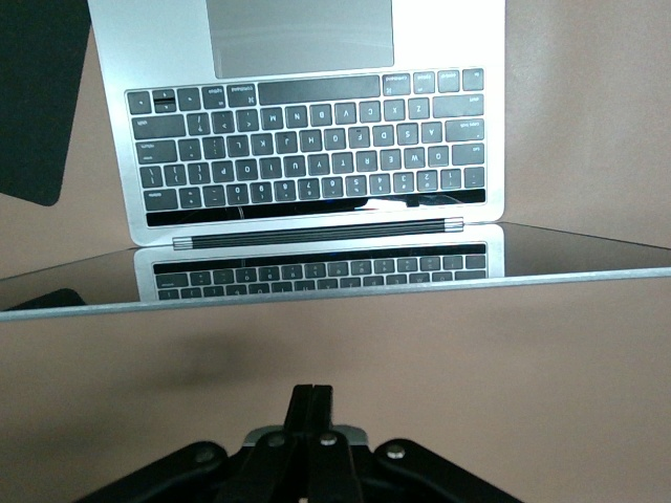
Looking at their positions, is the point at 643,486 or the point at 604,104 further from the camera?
the point at 643,486

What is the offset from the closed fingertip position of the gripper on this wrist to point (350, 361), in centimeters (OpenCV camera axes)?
(2.1, 3.0, 19.2)

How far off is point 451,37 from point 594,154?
0.150 meters

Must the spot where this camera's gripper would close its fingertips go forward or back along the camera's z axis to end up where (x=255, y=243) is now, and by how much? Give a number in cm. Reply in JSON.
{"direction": "forward", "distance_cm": 16.3}

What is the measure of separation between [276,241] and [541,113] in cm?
23.4

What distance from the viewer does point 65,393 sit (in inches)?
14.06

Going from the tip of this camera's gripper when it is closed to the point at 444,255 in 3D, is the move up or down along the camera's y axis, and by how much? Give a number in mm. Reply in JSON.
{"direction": "up", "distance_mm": 63}

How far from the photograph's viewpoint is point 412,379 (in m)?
0.361

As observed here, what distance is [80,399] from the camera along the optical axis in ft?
1.177

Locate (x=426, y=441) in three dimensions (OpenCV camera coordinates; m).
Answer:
(0.081, 0.172, 0.374)

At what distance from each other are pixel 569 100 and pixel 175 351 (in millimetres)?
386

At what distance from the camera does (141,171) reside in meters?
0.317

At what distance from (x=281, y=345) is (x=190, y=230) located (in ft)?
0.405

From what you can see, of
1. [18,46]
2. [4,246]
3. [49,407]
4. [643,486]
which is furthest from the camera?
[643,486]

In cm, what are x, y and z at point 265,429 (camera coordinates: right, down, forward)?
(-2.4, 5.7, 13.2)

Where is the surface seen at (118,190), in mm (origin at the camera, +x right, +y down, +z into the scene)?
(-177, -53, 325)

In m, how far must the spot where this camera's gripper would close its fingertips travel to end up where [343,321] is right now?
0.186

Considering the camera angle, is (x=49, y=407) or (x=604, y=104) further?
(x=49, y=407)

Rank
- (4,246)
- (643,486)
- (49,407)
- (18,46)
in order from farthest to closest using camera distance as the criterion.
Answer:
(643,486) > (49,407) > (4,246) > (18,46)

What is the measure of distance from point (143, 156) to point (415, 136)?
0.213 meters

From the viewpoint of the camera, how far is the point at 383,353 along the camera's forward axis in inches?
14.02

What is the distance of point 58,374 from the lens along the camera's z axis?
354mm

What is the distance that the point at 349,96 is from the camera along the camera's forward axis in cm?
30.9

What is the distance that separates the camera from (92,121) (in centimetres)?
31.4

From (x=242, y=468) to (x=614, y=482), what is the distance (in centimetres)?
43.8

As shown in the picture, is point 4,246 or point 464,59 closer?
point 464,59

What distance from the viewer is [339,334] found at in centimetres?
35.2
